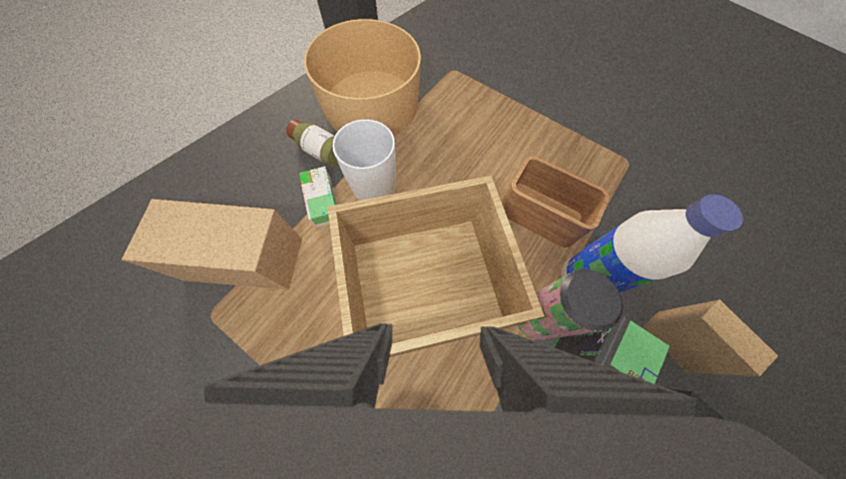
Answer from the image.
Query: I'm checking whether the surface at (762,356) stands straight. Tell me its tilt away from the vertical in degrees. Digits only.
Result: 90
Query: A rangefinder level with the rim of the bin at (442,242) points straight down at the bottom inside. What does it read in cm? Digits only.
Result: 9.7
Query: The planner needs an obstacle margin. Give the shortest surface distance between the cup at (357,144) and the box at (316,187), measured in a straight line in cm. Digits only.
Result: 2.8
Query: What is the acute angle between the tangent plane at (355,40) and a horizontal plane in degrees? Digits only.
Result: 88
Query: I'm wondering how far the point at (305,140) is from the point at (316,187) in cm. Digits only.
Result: 7.7
